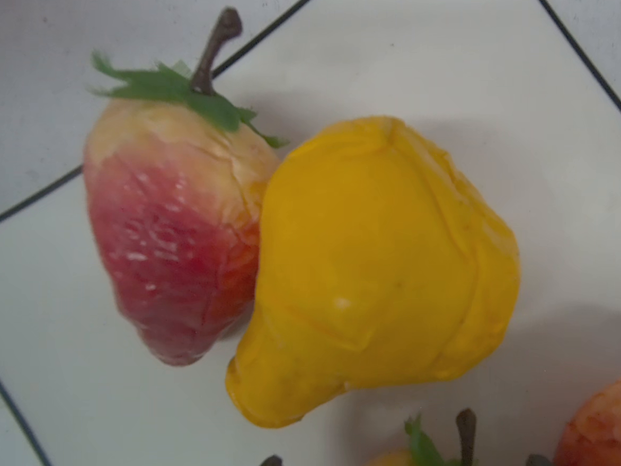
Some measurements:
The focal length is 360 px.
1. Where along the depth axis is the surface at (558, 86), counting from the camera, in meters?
~0.117 m.
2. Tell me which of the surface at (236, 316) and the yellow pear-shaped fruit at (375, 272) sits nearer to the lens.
The yellow pear-shaped fruit at (375, 272).
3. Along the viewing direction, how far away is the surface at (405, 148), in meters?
~0.071 m.
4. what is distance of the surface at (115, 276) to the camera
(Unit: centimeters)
~9.0 cm.
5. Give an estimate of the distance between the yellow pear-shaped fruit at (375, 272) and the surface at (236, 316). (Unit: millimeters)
~50 mm.
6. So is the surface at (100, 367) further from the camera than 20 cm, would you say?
No.
